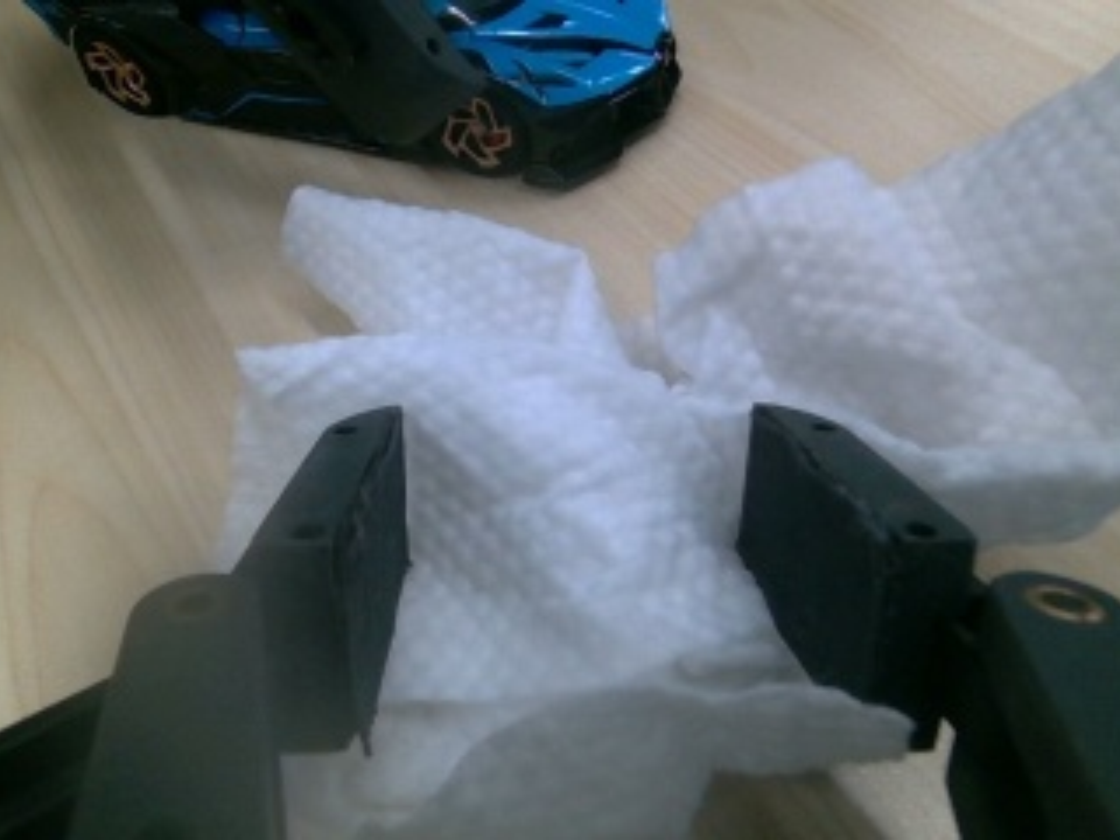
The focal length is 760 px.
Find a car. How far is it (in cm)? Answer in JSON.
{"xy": [488, 85], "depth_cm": 14.3}
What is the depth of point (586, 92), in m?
0.147
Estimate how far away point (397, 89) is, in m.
0.133
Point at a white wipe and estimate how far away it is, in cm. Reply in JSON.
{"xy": [992, 306], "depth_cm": 9.5}
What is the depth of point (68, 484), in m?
0.129
